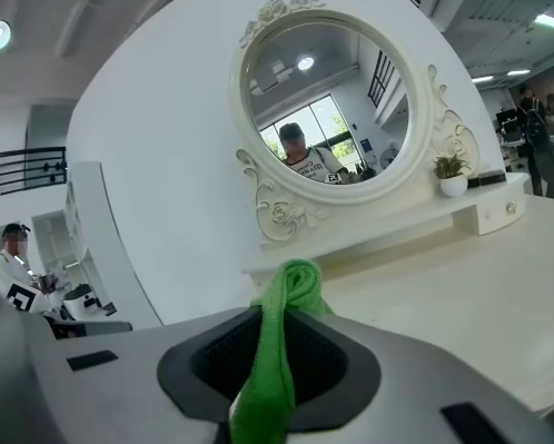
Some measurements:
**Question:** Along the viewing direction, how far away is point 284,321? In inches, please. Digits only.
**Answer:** 3.9

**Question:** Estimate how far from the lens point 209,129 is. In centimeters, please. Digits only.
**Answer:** 56.0

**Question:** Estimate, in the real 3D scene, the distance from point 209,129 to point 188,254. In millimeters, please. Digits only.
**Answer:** 554

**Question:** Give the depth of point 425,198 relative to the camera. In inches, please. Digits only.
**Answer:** 13.9

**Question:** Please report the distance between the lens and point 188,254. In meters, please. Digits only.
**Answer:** 0.730

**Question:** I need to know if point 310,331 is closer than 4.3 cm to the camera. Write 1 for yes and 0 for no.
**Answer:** 0

